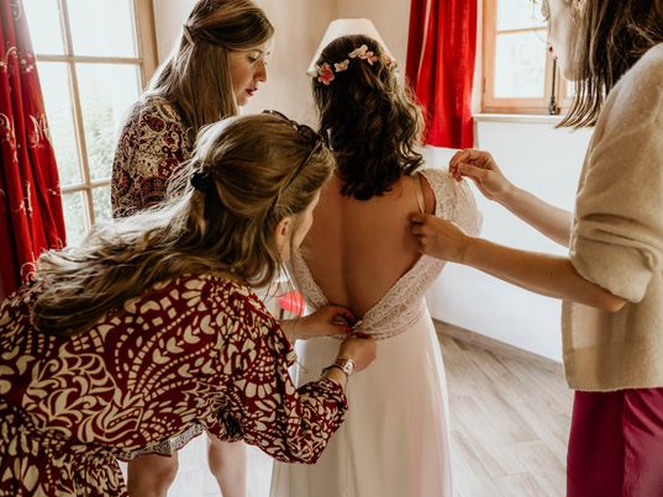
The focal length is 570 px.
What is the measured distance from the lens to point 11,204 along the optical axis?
1.92m

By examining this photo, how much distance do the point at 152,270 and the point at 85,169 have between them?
175cm

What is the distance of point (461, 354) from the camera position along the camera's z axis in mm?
3069

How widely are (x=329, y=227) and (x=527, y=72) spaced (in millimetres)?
2081

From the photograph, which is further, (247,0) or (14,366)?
(247,0)

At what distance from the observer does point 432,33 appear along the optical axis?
9.31 feet

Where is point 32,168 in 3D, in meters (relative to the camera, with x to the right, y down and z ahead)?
(-1.03, -0.28, 1.99)

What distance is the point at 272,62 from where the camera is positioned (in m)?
3.05

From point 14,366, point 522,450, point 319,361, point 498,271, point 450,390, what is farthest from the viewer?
point 450,390

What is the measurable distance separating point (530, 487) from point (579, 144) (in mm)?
1446

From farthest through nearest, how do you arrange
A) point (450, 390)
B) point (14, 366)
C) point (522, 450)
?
point (450, 390), point (522, 450), point (14, 366)

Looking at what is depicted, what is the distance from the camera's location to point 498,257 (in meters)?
1.01

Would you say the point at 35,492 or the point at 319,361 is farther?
the point at 319,361

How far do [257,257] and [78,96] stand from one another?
1.76 metres

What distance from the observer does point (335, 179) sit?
1166 mm

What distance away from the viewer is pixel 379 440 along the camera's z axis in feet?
4.32

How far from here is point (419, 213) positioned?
1.15 m

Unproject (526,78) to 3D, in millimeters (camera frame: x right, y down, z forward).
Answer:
(984, -860, 2830)

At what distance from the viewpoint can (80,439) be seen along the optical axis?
2.72 ft

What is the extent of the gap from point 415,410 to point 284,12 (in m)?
2.45

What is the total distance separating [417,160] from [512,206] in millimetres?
326

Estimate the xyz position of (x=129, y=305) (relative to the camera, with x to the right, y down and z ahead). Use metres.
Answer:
(-0.29, 0.08, 0.82)

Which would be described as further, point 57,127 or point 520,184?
point 520,184
